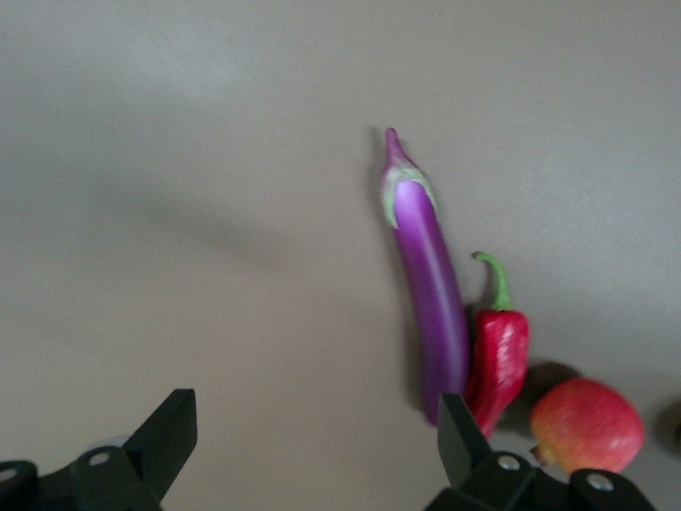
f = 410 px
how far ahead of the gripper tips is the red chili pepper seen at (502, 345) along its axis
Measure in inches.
6.4 inches.
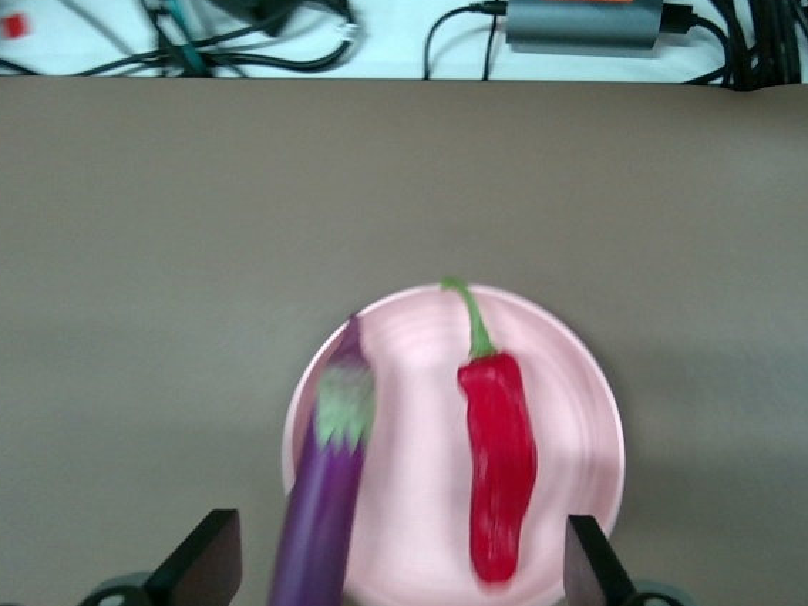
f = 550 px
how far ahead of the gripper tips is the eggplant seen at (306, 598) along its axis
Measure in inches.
4.6 inches.
